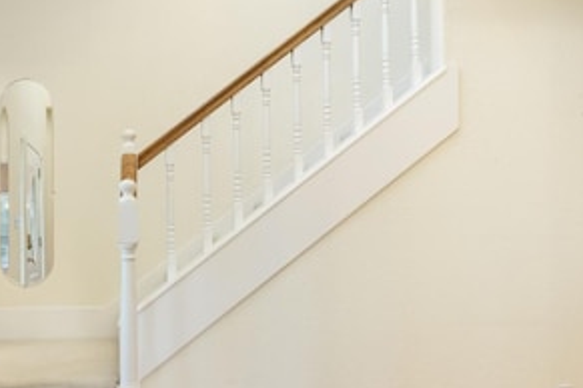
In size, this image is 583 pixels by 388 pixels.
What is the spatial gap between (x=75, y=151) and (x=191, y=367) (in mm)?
1739

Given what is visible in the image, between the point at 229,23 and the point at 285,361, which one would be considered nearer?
the point at 285,361

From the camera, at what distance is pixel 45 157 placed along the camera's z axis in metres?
3.79

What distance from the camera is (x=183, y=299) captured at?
2.87 meters

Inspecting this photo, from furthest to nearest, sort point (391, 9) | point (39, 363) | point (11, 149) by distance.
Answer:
1. point (391, 9)
2. point (11, 149)
3. point (39, 363)

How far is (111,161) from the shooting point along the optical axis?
389 centimetres

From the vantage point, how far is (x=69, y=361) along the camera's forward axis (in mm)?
3075

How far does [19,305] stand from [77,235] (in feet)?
1.95

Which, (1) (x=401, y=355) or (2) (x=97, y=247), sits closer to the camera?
(1) (x=401, y=355)

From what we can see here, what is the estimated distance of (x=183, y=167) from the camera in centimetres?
399

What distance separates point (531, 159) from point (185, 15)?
2250 millimetres

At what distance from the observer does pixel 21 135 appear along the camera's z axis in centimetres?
376

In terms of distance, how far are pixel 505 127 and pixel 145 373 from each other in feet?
7.11

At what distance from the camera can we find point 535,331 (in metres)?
3.35

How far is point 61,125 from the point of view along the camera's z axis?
3.83 metres

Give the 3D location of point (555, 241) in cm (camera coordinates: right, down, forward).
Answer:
(127, 25, 341)

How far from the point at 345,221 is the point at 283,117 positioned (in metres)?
1.29

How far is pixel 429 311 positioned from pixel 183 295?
4.01 feet

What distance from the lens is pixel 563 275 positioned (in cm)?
341

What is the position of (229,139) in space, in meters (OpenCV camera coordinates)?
(-0.43, -0.36, 4.06)

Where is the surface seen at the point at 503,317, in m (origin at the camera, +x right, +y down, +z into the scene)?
(1.01, 0.62, 3.32)

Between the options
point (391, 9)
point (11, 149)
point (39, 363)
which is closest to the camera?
point (39, 363)
